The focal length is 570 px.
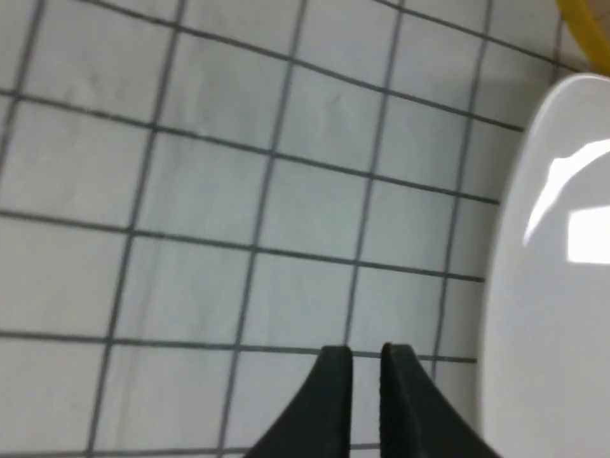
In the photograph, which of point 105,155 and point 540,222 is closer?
point 105,155

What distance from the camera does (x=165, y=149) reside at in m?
0.231

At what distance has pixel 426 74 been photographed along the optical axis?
27.7 centimetres

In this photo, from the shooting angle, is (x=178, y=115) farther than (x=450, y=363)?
No

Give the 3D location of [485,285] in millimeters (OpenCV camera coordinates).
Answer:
(87, 27, 271)

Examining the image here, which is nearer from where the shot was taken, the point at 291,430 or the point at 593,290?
the point at 291,430

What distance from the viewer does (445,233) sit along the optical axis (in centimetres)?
27.6

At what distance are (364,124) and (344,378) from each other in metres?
0.183

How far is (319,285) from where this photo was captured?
0.252 metres

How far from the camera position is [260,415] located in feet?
0.785

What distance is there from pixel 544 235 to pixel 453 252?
50 millimetres

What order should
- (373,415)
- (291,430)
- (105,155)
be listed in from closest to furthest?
(291,430) < (105,155) < (373,415)

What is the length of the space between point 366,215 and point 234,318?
75 mm

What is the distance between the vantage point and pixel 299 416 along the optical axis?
8.6 cm

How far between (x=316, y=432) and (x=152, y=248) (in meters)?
0.159

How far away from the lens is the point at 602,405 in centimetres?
29.6

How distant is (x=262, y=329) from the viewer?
0.241 metres

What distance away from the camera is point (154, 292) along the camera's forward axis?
0.226 metres

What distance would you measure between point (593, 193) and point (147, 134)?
8.94 inches

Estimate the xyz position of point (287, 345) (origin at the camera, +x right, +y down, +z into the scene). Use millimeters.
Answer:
(-7, 49, 245)

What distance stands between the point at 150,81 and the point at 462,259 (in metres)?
0.164

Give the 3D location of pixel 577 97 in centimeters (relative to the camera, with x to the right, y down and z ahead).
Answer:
(14.1, -6.8, 28.9)

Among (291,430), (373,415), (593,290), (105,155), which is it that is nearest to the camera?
(291,430)
